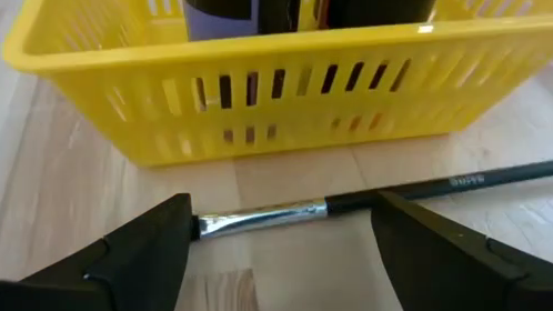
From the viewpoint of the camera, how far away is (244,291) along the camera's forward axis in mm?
105

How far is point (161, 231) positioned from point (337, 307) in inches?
2.23

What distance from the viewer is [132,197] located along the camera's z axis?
4.79 inches

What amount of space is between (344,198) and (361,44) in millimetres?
55

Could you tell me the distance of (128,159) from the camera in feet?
0.392

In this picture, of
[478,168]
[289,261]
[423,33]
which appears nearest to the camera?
[423,33]

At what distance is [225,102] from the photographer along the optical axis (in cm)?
10.1

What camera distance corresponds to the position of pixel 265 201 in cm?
12.3

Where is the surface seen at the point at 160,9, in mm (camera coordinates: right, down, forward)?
(-58, -73, 174)

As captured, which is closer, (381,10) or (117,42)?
(381,10)

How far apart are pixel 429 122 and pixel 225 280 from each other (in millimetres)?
89

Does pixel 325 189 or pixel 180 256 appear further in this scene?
pixel 325 189

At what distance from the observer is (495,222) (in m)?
0.123

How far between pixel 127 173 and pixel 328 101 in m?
0.075

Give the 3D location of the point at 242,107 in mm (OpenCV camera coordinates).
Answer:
(-10, -14, 104)

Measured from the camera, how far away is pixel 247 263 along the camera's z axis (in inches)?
4.33

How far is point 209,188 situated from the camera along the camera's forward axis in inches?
4.93

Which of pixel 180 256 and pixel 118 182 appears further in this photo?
pixel 118 182

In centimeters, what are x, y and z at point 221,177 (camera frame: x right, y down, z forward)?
(-2.0, 0.8, 12.8)

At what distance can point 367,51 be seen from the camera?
0.092 metres

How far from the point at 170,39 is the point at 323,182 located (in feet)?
0.353

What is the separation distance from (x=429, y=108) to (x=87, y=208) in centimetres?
12.0

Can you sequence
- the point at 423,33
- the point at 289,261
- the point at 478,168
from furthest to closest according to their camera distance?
the point at 478,168 > the point at 289,261 > the point at 423,33
